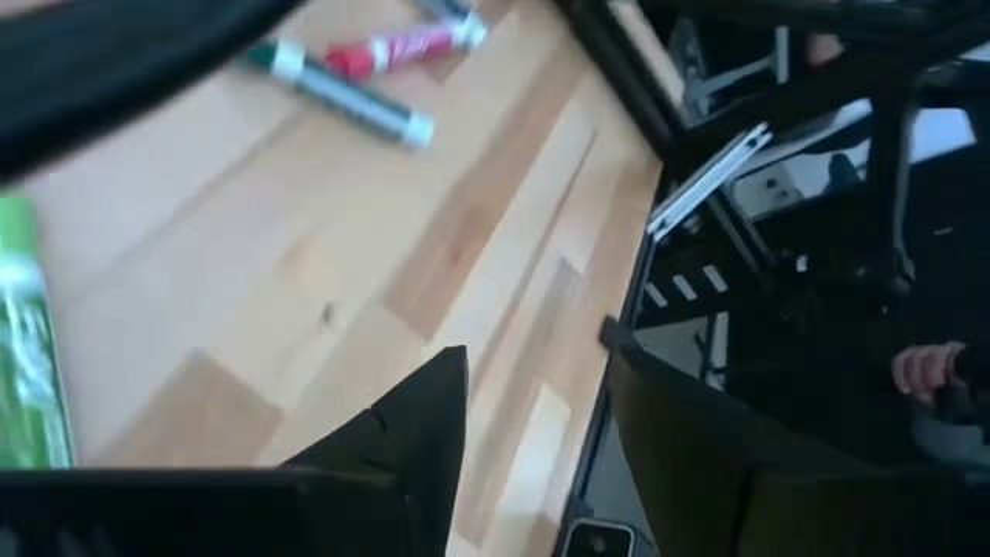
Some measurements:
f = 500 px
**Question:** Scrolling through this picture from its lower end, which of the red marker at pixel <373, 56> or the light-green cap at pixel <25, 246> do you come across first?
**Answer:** The light-green cap.

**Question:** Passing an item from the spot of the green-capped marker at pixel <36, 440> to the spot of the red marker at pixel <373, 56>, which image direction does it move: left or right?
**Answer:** Right.

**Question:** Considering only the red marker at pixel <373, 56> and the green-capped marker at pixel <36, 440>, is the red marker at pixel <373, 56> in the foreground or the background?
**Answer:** The background.

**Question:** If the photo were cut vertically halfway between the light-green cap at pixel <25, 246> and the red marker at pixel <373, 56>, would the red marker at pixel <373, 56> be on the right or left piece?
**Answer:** Right.

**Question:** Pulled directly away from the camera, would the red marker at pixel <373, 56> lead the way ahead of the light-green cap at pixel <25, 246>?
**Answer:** Yes.

